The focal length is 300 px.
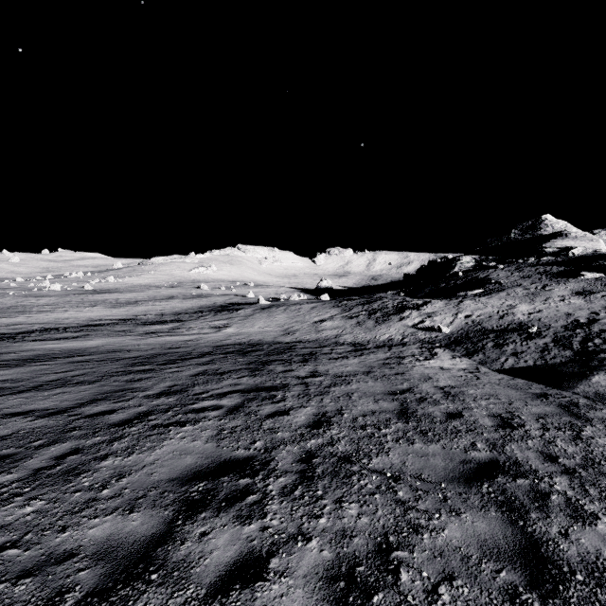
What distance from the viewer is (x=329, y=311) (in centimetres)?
2814

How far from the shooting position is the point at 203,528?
3.57 metres

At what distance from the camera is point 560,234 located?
167 ft

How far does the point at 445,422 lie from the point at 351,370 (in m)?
5.02

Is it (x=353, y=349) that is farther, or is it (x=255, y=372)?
(x=353, y=349)

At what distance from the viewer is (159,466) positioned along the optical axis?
487cm

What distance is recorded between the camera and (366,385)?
9469 millimetres

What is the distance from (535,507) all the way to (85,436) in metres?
7.48

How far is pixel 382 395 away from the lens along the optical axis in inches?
337

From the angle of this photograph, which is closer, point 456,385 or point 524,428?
point 524,428

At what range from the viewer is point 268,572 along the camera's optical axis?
2992 mm

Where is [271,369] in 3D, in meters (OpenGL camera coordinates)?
(-1.19, -2.51, -11.38)

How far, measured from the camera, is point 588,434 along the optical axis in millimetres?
6219

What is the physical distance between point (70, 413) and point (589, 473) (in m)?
10.2

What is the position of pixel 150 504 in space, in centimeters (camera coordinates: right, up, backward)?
(-201, -265, -399)

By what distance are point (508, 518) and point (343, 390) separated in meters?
5.39

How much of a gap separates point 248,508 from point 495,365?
13.8m

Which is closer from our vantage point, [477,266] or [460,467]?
[460,467]

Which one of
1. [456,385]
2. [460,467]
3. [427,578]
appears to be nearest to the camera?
[427,578]

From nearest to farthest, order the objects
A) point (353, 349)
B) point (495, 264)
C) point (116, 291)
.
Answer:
point (353, 349) < point (495, 264) < point (116, 291)

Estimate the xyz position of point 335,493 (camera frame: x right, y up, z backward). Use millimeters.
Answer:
(455, -2656, -4219)

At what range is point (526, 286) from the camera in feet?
104

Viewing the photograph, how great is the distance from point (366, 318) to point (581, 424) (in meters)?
18.3
